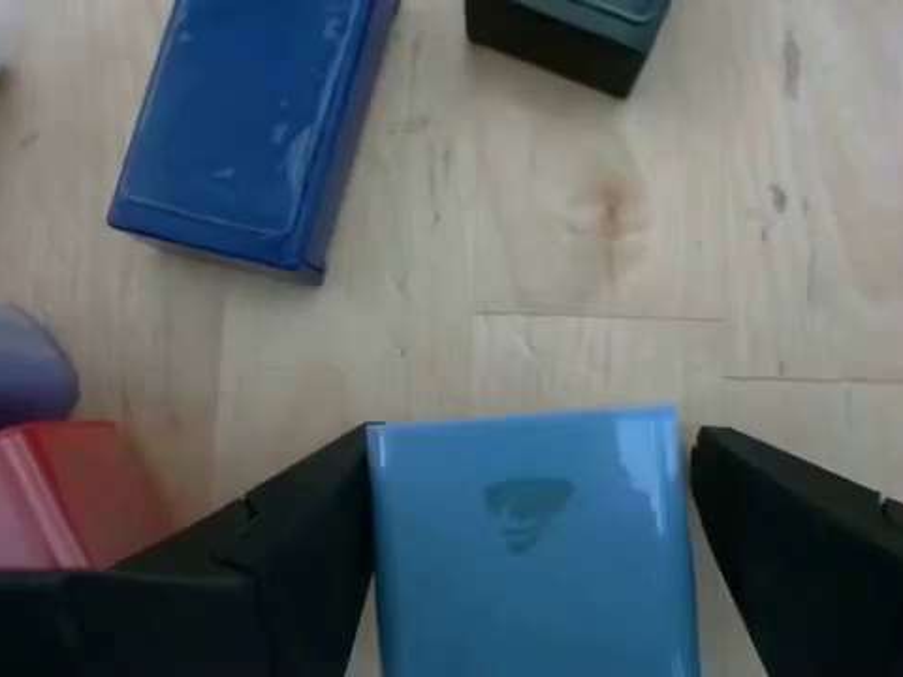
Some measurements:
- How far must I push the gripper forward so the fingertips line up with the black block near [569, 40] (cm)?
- 2.3 cm
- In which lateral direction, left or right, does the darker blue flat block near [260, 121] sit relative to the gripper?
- Left
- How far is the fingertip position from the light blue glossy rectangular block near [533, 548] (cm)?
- 3.2 cm
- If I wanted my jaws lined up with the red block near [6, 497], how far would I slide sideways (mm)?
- 77 mm left
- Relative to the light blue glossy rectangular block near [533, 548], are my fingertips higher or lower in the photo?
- Higher
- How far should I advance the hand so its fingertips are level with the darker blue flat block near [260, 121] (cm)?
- 1.0 cm
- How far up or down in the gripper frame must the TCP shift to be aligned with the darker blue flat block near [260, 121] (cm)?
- 5.5 cm up
